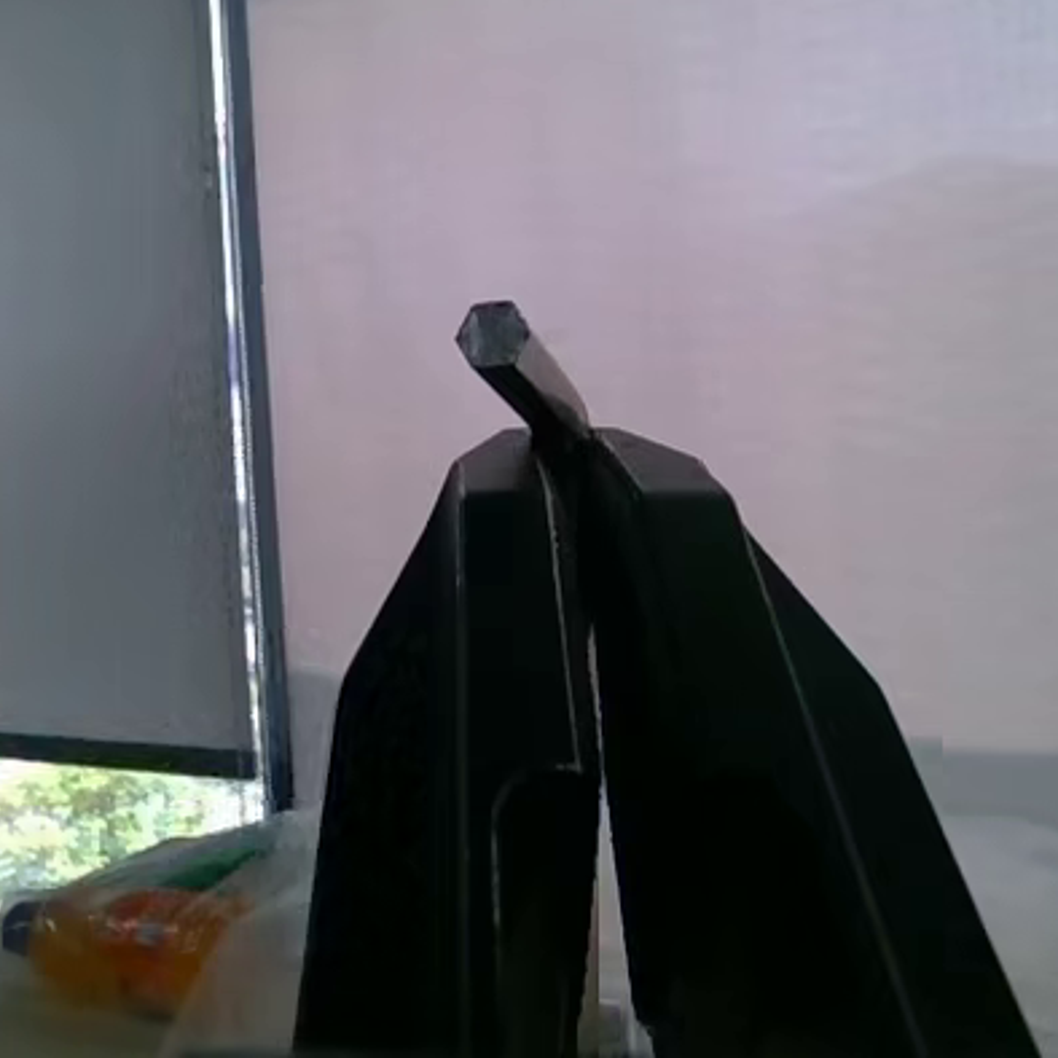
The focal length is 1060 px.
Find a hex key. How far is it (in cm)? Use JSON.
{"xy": [514, 363], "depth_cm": 8.1}
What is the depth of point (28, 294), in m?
0.86
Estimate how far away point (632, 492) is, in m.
0.08
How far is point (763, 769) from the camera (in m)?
0.06
